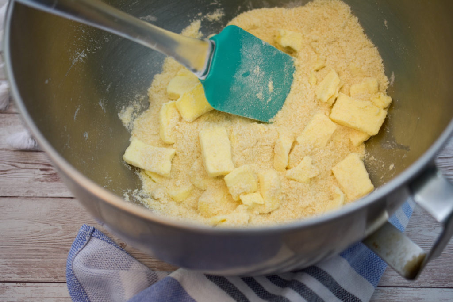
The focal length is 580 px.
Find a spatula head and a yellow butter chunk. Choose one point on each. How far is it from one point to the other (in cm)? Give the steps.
Spatula head: pixel (247, 76), depth ≈ 32.6 cm
Yellow butter chunk: pixel (358, 114), depth ≈ 31.3 cm
Gap across the image ≈ 6.3 cm
Depth gap = 32.6 - 31.3 = 1.3 cm
Distance = √(gap across the image² + depth gap²) = √(6.3² + 1.3²) = 6.4 cm
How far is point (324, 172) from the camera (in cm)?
31.2
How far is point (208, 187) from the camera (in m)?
0.314
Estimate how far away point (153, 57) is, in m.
0.354
